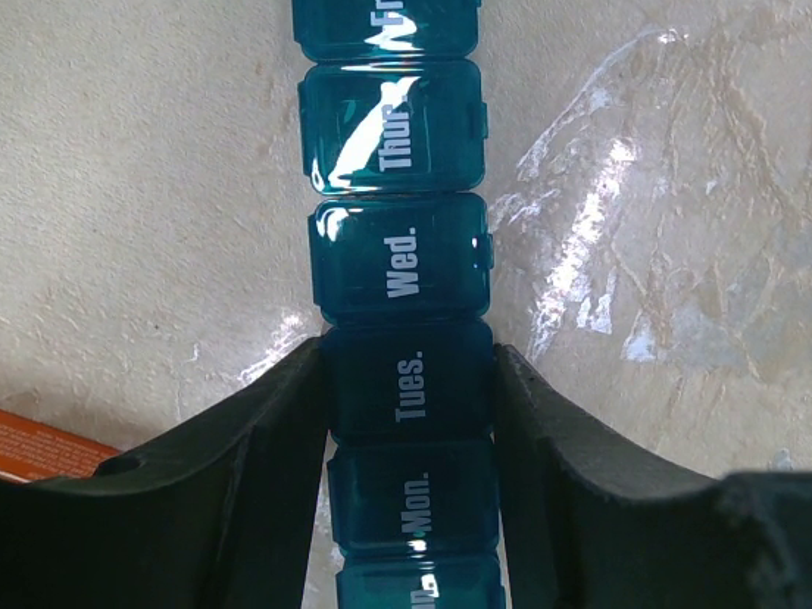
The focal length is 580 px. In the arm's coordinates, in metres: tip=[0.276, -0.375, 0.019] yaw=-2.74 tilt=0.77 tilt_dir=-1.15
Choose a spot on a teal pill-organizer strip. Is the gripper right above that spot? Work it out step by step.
Teal pill-organizer strip: pixel (390, 127)
Spot straight below the gripper: (411, 355)
Offset right in the image ≈ -0.004 m
Offset up in the image ≈ 0.055 m
Image right, in the arm's axes = (cos(yaw), sin(yaw)) = (cos(-2.74), sin(-2.74)) = (-0.920, -0.391)
Image up, in the arm's axes = (-sin(yaw), cos(yaw)) = (0.391, -0.920)
Move = offset right × image right + offset up × image up = -0.004 × (-0.920, -0.391) + 0.055 × (0.391, -0.920) = (0.025, -0.049) m
New position = tip + move = (0.276, -0.375) + (0.025, -0.049) = (0.301, -0.424) m
Distance to move = √(0.025² + (-0.049)²) = 0.055 m
Lined up (within 0.02 m)? 0.055 ≥ 0.02, so no
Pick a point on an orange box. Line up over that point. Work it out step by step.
Orange box: pixel (8, 446)
Spot straight below the gripper: (411, 355)
Offset right in the image ≈ -0.098 m
Offset up in the image ≈ -0.021 m
Image right, in the arm's axes = (cos(yaw), sin(yaw)) = (cos(-2.74), sin(-2.74)) = (-0.920, -0.391)
Image up, in the arm's axes = (-sin(yaw), cos(yaw)) = (0.391, -0.920)
Move = offset right × image right + offset up × image up = -0.098 × (-0.920, -0.391) + (-0.021) × (0.391, -0.920) = (0.082, 0.058) m
New position = tip + move = (0.276, -0.375) + (0.082, 0.058) = (0.358, -0.317) m
Distance to move = √(0.082² + 0.058²) = 0.100 m
Lined up before the move (within 0.02 m)? 0.100 ≥ 0.02, so no
